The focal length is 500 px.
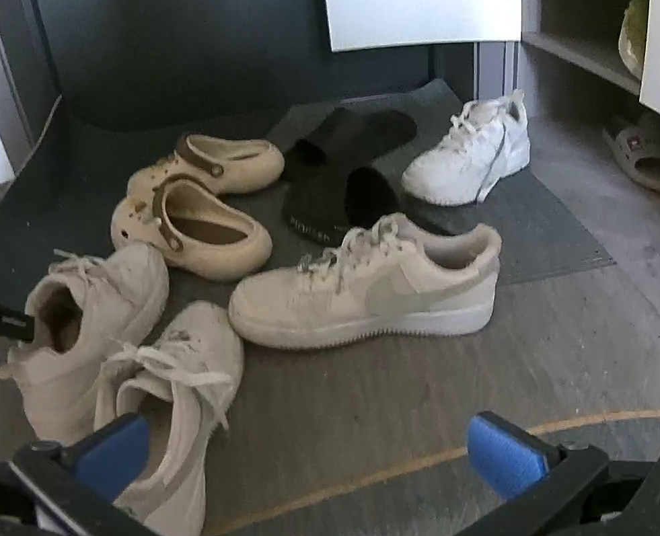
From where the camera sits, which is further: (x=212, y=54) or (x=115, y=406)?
(x=212, y=54)

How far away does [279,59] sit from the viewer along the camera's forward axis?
3.268 feet

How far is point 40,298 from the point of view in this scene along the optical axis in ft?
1.41

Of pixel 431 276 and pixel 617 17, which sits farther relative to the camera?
pixel 617 17

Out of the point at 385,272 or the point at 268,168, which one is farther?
the point at 268,168

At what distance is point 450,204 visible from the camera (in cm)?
67.3

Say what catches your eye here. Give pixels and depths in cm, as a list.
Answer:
- open cupboard [580, 26]: 82.0 cm

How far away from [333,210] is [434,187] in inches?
5.70

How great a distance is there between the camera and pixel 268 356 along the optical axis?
0.49m

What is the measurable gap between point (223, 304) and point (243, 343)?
0.236 ft

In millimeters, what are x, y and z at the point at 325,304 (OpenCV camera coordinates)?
(-4, 31, 437)

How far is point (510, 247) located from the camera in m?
0.60

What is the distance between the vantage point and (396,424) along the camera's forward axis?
414mm

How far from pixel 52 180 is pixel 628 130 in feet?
3.58

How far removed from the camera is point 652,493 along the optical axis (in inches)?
2.51

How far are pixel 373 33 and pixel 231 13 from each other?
31.2 centimetres

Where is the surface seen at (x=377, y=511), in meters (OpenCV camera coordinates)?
(0.038, 0.185, 0.350)

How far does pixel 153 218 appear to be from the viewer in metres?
0.60
